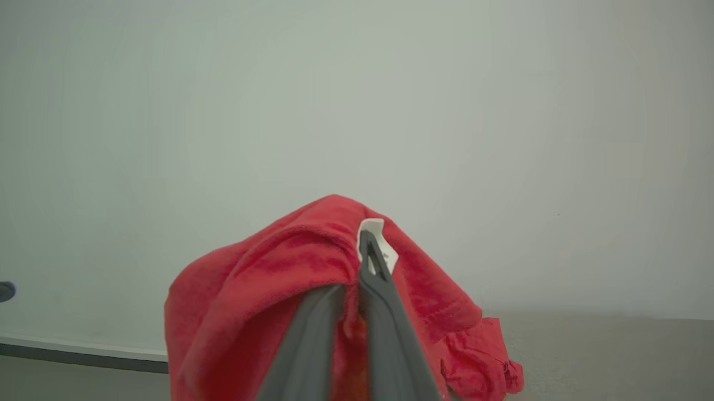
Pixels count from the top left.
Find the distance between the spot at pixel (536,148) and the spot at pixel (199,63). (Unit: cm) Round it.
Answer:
73
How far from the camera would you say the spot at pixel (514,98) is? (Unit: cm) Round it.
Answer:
57
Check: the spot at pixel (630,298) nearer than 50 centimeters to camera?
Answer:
no
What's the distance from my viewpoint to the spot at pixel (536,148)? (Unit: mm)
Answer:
606
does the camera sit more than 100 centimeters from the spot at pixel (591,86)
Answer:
no
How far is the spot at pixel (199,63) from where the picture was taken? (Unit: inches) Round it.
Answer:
20
